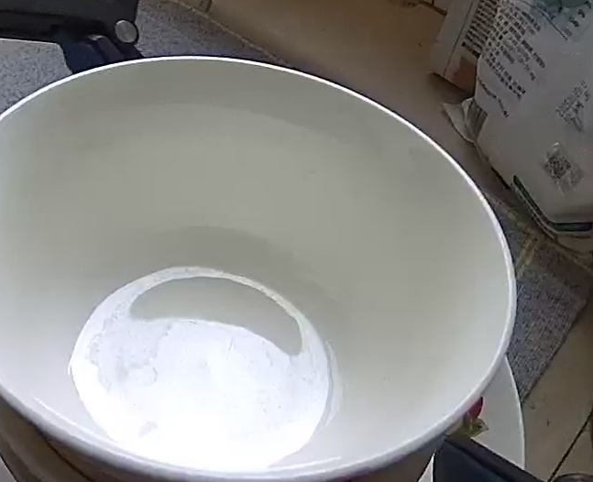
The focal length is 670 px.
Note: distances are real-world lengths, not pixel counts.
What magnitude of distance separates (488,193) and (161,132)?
201 millimetres

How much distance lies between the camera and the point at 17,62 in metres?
0.34

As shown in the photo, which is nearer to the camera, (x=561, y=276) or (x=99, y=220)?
(x=99, y=220)

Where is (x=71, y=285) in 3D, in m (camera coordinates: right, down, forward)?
(-0.045, 0.009, 0.132)

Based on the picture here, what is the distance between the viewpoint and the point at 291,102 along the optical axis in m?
0.15

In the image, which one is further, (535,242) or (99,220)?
(535,242)

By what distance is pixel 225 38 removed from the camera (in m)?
0.37

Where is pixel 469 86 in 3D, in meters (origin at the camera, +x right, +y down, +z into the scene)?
(0.095, -0.084, 0.357)

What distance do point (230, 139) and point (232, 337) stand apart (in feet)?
0.15

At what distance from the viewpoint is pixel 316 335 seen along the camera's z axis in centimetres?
14.7

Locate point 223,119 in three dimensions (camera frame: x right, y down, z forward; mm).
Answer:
(-16, -27, 152)

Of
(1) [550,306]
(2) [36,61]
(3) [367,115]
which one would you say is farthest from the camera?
(2) [36,61]

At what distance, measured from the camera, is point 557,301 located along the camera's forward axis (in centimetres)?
27.4

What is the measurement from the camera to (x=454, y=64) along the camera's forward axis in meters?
0.36

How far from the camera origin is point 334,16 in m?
0.40

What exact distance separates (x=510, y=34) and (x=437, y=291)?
20.8 centimetres

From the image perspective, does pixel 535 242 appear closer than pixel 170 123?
No

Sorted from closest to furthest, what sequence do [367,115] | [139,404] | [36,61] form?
[139,404], [367,115], [36,61]

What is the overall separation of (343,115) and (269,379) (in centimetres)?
5.9

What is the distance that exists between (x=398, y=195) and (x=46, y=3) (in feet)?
0.36

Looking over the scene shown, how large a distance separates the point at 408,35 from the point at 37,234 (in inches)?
12.57

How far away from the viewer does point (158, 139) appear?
149 mm

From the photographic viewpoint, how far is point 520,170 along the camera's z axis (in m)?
0.29
